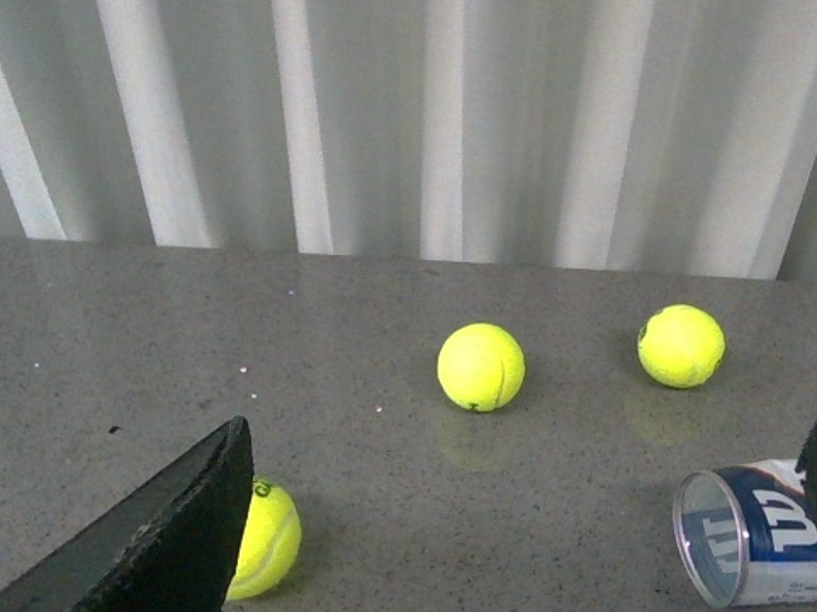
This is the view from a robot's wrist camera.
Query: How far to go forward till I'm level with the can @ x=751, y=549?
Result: I'd say 16.6 centimeters.
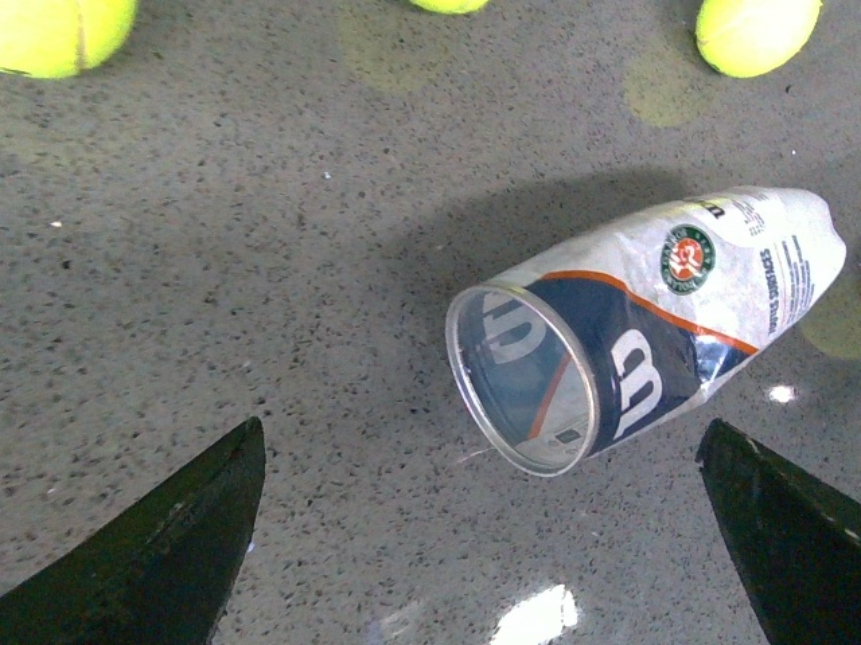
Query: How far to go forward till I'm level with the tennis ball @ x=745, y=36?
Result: I'd say 29.8 centimeters.
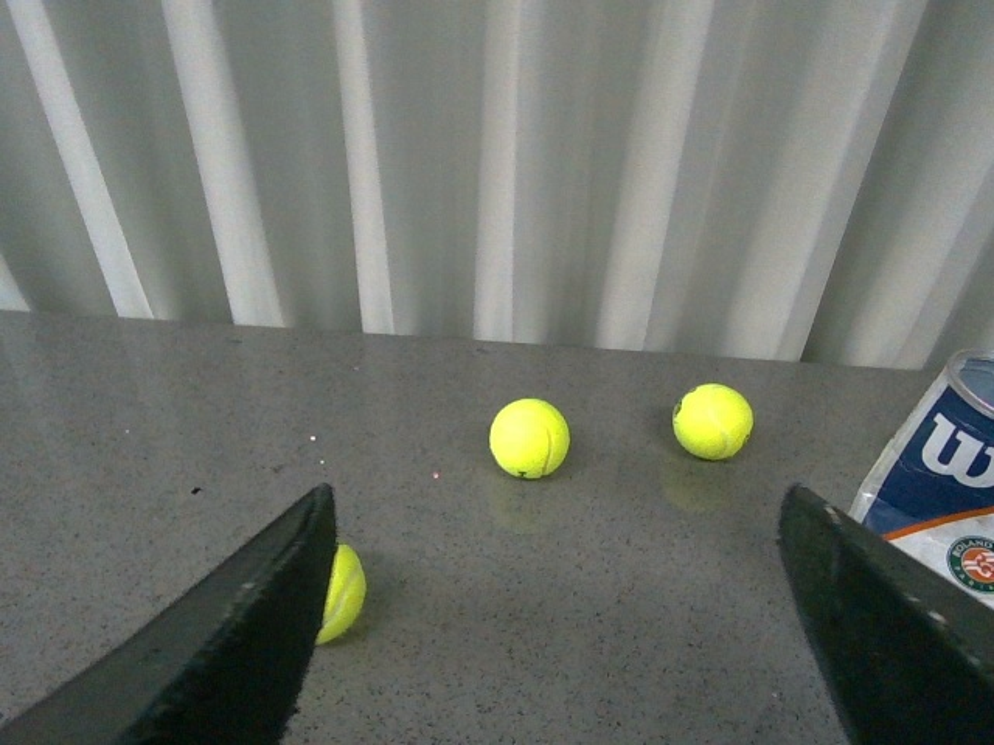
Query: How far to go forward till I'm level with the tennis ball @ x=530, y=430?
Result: I'd say 34.0 centimeters.
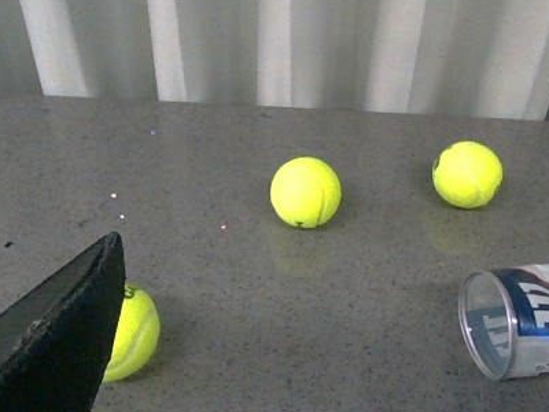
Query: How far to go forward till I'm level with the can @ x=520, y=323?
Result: I'd say 17.3 centimeters.
